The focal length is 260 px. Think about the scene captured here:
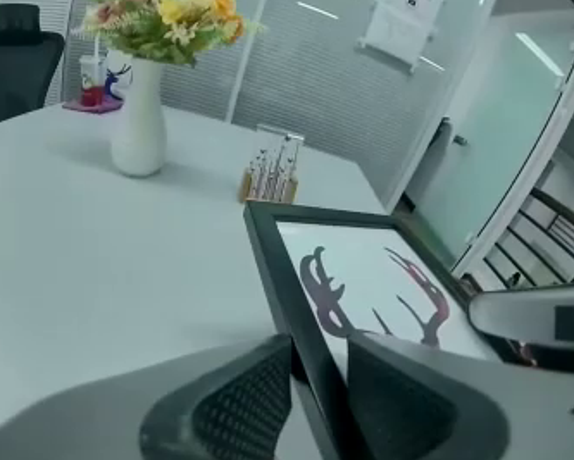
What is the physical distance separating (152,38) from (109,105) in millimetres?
499

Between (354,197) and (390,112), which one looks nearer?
(354,197)

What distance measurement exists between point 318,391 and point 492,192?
2.285 meters

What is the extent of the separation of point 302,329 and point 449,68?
5.409 ft

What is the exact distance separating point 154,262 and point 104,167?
270 mm

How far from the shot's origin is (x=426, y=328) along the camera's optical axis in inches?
5.71

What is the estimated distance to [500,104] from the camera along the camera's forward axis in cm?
161.2

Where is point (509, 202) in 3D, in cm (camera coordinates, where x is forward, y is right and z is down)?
(152.7, 165.2, -17.3)

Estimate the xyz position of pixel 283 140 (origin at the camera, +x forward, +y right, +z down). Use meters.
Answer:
(0.464, -0.008, -0.166)

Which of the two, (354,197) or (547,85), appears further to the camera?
(547,85)

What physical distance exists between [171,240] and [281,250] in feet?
0.863

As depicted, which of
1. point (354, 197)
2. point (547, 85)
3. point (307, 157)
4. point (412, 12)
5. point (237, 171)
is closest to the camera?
point (237, 171)

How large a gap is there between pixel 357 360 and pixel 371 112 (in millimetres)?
1470

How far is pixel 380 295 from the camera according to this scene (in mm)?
150

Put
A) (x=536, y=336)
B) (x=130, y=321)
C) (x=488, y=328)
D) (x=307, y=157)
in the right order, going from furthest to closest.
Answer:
(x=307, y=157) → (x=130, y=321) → (x=488, y=328) → (x=536, y=336)

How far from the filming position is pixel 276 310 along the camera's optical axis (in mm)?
128

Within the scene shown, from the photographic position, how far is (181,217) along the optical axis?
15.79 inches

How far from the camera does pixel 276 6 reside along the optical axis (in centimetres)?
102.2

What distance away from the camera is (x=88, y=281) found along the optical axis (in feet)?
0.853

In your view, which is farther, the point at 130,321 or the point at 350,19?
the point at 350,19

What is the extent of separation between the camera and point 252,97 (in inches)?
50.94

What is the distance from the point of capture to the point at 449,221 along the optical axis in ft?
6.926

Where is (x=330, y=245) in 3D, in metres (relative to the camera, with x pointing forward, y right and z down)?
(0.160, 0.027, 0.010)
